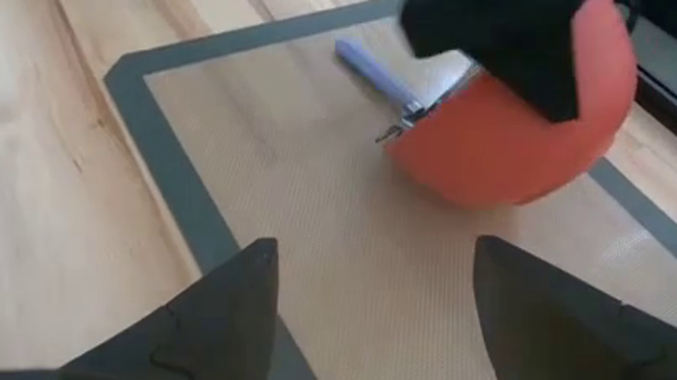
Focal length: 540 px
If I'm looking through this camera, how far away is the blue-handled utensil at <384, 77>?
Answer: 40.8 cm
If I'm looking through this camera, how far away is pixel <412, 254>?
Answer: 31.9 cm
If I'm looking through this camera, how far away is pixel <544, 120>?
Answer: 24.9 cm
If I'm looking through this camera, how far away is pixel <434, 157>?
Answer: 28.6 cm
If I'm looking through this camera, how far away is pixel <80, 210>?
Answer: 29.6 cm
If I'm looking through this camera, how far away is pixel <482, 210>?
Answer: 34.8 cm
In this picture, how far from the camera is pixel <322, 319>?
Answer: 28.4 cm
